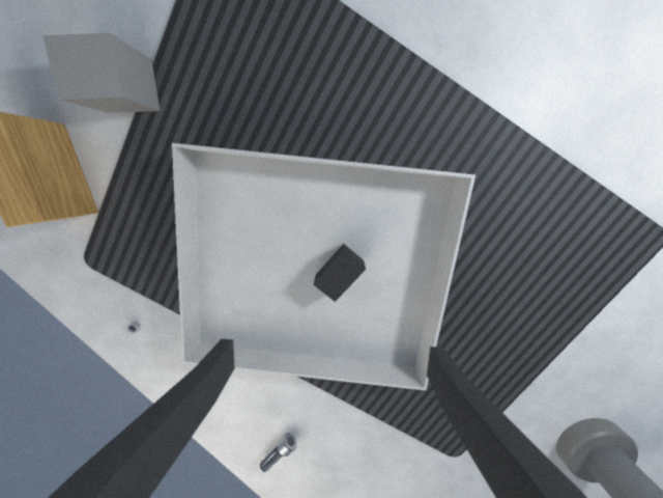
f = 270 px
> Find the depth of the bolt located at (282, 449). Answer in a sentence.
Seen from the camera, the bolt located at (282, 449) lies at a depth of 375 millimetres.
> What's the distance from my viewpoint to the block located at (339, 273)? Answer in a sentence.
The distance between the lens and the block located at (339, 273) is 290 millimetres.
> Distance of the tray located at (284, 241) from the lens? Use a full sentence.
The camera's distance to the tray located at (284, 241) comes out to 317 millimetres.
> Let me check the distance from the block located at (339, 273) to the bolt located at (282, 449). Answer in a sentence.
The distance from the block located at (339, 273) to the bolt located at (282, 449) is 277 millimetres.
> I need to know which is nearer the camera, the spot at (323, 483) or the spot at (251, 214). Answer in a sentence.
Of the spot at (323, 483) and the spot at (251, 214), the lower depth value goes to the spot at (251, 214).
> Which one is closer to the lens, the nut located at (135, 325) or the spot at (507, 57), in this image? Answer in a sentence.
Weighing the nut located at (135, 325) against the spot at (507, 57) for camera distance, the nearer is the spot at (507, 57).
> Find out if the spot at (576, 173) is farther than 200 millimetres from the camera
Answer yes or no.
Yes
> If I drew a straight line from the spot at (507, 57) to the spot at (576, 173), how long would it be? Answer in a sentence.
The direct distance between the spot at (507, 57) and the spot at (576, 173) works out to 142 millimetres.
